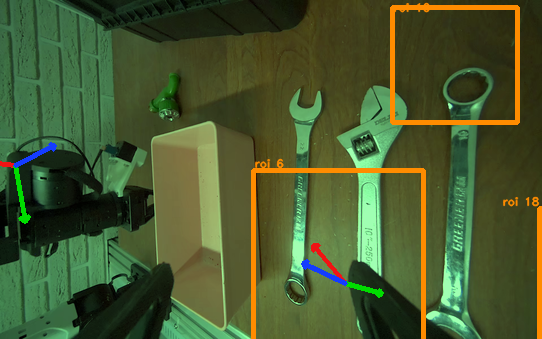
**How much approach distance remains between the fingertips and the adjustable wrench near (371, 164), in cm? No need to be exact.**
In the gripper's forward direction, the gap from the tips to the adjustable wrench near (371, 164) measures 11cm.

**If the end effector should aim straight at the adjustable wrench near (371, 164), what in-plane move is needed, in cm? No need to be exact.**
For a straight-on approach to the adjustable wrench near (371, 164), shift the end effector 11cm to the right and 1cm up.

